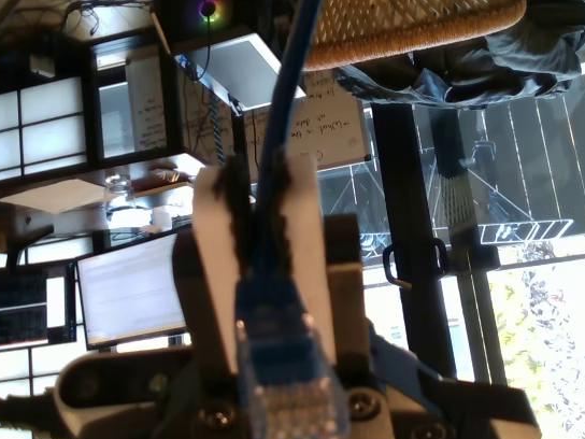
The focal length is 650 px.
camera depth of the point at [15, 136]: 263 centimeters
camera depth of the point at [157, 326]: 210 centimeters
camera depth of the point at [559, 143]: 348 centimeters
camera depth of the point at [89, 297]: 215 centimeters
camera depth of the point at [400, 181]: 278 centimeters
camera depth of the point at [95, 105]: 264 centimeters
